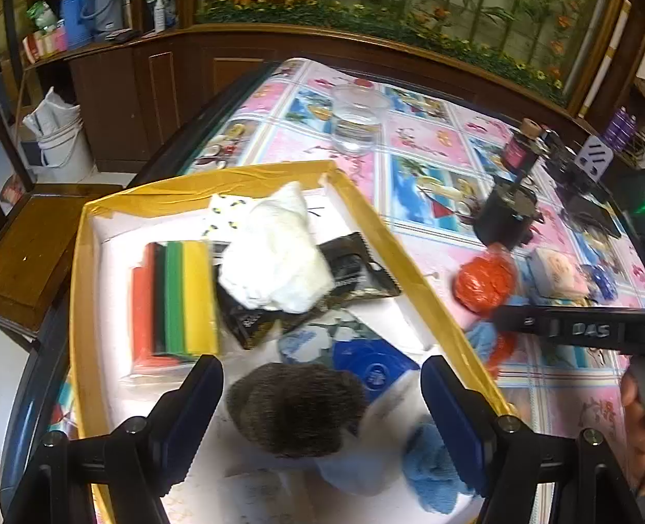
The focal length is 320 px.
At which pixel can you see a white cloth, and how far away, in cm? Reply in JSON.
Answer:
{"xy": [273, 257], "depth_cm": 18.2}

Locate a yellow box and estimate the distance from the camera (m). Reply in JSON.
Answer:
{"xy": [84, 288], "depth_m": 0.175}

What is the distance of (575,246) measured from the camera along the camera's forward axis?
0.35 meters

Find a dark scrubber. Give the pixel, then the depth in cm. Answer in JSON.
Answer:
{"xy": [296, 409], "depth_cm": 12.8}

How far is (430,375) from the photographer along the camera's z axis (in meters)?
0.10

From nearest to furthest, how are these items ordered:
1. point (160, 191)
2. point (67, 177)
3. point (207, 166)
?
1. point (160, 191)
2. point (207, 166)
3. point (67, 177)

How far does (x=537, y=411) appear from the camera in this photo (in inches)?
7.88

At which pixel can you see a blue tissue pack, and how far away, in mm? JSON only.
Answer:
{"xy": [371, 365], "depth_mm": 171}

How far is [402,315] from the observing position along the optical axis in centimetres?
24.3

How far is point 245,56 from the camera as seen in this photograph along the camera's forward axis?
1.12 meters

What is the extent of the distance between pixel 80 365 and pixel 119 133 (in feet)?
5.21

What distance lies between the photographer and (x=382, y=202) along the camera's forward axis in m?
0.33

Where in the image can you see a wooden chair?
[15,257]

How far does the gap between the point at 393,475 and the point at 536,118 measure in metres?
1.57

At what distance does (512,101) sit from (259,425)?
1514 millimetres

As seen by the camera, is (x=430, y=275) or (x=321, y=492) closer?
(x=321, y=492)

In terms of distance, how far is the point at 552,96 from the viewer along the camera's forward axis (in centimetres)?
104.8

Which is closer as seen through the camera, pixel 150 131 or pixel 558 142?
pixel 558 142

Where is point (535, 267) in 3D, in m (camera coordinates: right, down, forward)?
(0.233, 0.004, 0.291)

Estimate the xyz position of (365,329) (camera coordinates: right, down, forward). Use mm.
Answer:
(27, 42, 195)

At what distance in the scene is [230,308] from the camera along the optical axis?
0.614 feet

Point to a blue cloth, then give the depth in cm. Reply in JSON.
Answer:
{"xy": [433, 469], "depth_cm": 13.4}
